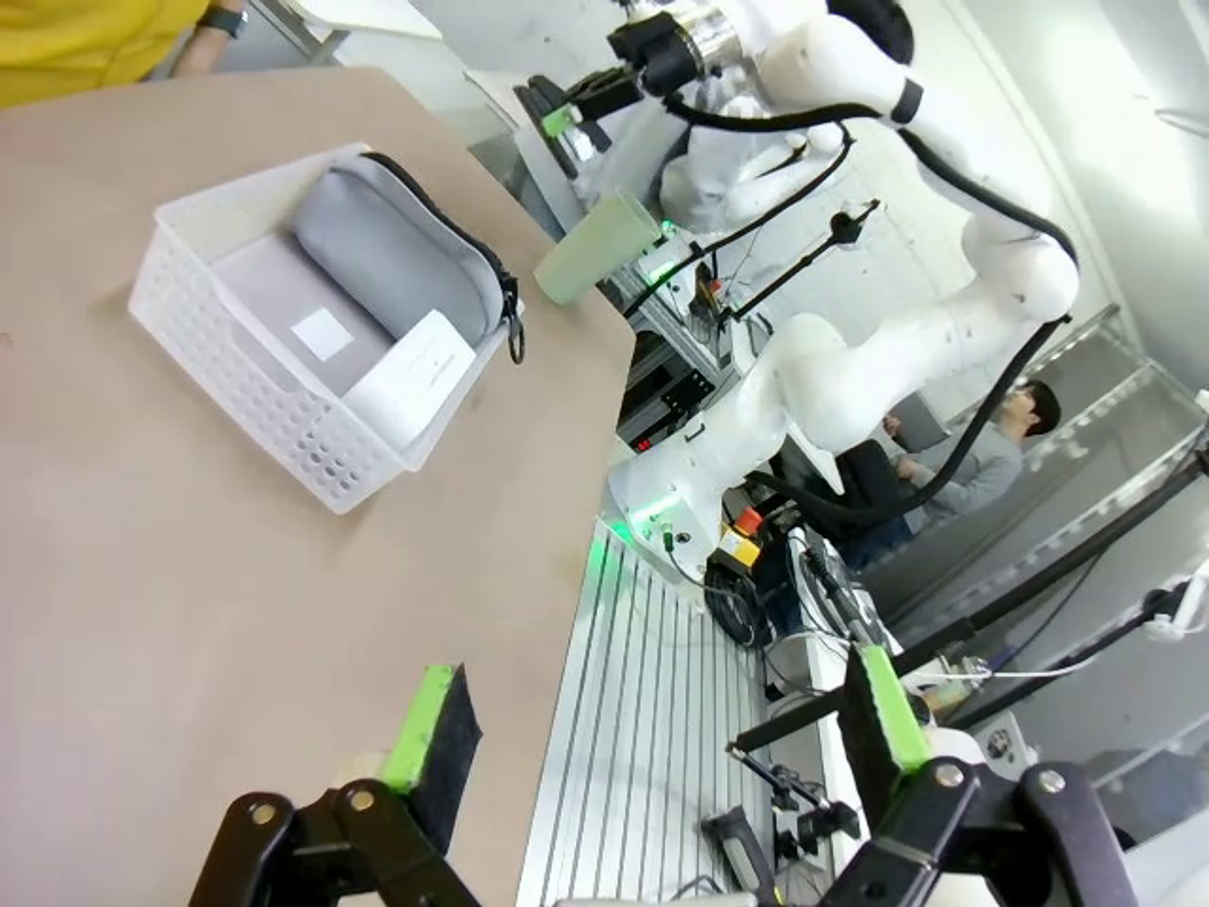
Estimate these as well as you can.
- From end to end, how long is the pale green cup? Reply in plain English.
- Roughly 0.179 meters at its longest.
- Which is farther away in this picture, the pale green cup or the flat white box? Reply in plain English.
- My answer is the pale green cup.
